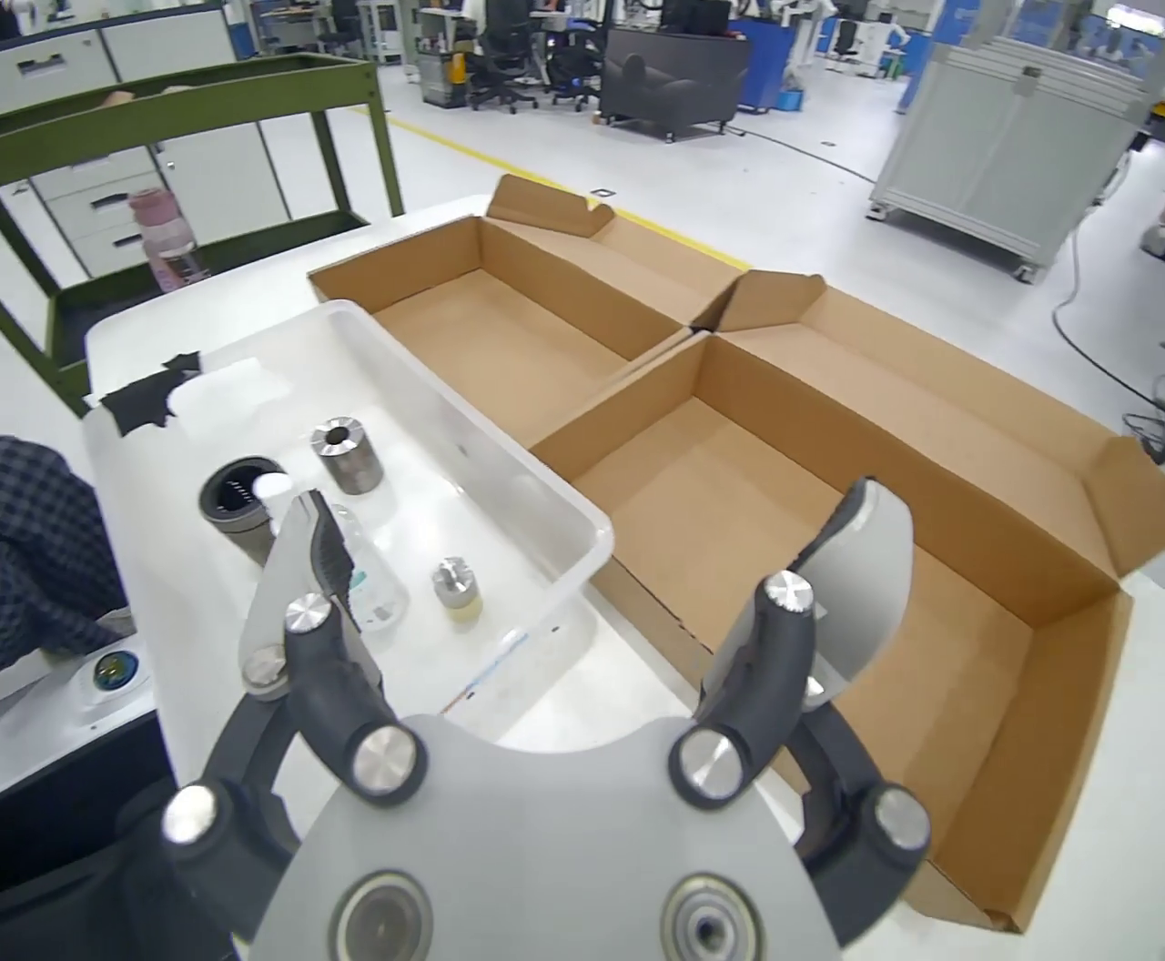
Q1. How far away does the white cap sit from the point where this was shot (m)?
A1. 0.183 meters

Q2. how long is the thing, the grey metal cylinder at (341, 441)
Give it in m.
A2. 0.060 meters

Q3. What depth does the camera see the grey metal cylinder at (341, 441) at (m)?
A3. 0.330 meters

